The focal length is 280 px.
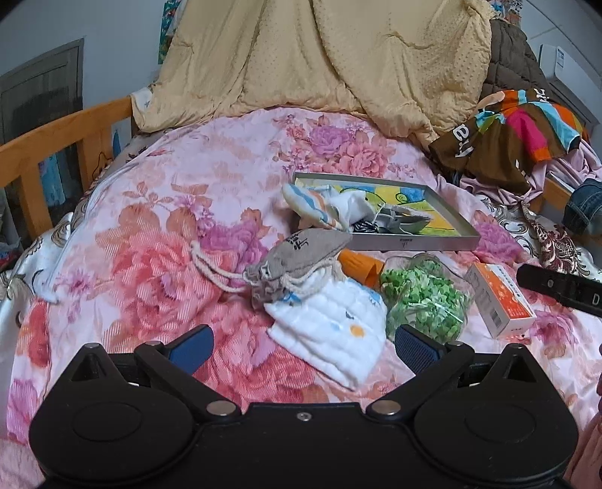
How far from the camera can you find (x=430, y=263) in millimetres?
382

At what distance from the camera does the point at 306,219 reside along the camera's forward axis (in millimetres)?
412

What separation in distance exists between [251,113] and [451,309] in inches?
28.18

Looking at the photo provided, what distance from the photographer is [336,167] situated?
27.54 inches

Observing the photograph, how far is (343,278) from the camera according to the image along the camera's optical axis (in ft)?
0.946

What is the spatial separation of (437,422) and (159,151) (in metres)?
0.515

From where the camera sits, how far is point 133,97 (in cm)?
54.2

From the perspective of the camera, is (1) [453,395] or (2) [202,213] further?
(2) [202,213]

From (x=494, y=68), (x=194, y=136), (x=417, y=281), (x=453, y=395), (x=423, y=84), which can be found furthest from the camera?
(x=423, y=84)

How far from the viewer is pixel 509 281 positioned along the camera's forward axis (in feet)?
1.243

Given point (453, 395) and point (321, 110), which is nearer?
point (453, 395)

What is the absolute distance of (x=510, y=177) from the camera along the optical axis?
563 mm

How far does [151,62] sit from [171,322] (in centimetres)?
132.7

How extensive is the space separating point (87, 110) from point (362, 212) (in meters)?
0.570

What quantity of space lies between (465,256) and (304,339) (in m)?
0.393

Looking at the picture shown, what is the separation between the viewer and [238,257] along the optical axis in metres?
0.331

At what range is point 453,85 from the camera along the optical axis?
2.337 ft

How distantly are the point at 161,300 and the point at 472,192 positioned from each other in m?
0.788

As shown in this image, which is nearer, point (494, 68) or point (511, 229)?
point (511, 229)

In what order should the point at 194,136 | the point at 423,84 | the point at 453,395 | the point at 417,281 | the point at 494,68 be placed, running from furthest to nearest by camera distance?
the point at 423,84 → the point at 494,68 → the point at 194,136 → the point at 417,281 → the point at 453,395

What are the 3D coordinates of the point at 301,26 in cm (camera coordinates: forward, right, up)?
(75.6, -1.0, 84.1)

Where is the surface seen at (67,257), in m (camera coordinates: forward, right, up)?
(0.196, -0.223, 0.002)

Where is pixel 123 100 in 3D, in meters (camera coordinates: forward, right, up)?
(0.503, -0.446, 0.391)
